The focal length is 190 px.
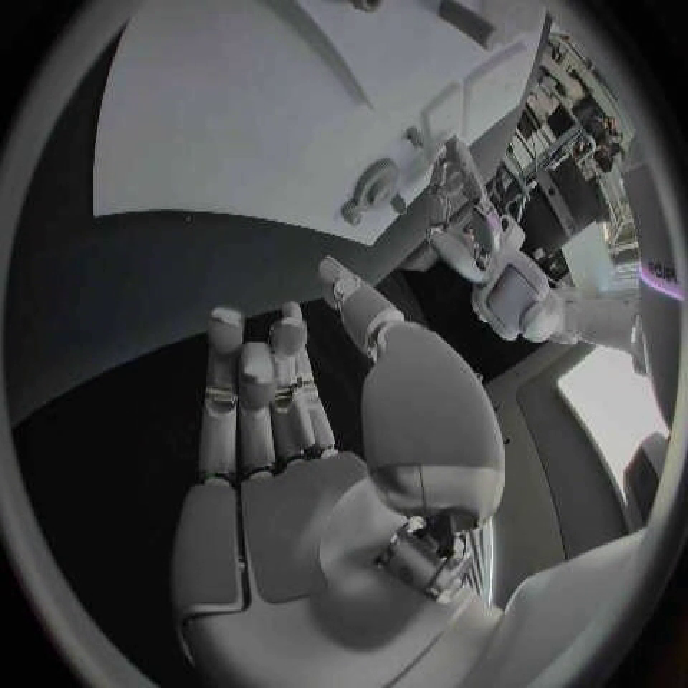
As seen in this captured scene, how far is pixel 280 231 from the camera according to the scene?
7.14 inches

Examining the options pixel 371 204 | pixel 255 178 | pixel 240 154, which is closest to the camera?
pixel 240 154

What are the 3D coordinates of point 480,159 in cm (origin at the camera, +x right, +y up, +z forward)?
(33.0, 34.0, 29.6)

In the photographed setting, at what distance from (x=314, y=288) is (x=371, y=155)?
25.0 cm

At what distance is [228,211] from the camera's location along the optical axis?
0.383 ft

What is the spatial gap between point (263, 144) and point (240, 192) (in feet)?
0.109

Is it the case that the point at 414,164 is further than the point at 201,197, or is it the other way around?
the point at 414,164

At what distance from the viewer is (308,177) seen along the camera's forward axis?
14.0 cm

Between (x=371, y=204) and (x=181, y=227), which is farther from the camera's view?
(x=371, y=204)

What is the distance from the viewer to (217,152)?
0.252 ft

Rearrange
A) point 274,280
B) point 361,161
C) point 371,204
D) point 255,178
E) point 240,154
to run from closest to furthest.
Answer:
1. point 240,154
2. point 255,178
3. point 361,161
4. point 371,204
5. point 274,280

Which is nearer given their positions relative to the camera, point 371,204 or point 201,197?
point 201,197

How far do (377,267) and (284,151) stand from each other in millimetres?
499

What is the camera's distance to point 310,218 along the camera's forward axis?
0.189 meters

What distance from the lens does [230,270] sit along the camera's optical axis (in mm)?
176

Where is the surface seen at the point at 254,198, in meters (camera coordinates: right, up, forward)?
(-0.064, 0.089, 0.124)

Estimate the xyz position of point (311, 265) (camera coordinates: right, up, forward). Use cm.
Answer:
(-4.2, 9.8, 29.5)

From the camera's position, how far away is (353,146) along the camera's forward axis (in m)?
0.136

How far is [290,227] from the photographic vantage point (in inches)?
7.35

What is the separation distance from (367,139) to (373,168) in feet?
0.112

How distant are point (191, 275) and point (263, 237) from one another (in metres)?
0.075

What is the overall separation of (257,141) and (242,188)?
0.101 ft

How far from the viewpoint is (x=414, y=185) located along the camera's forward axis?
0.848 ft
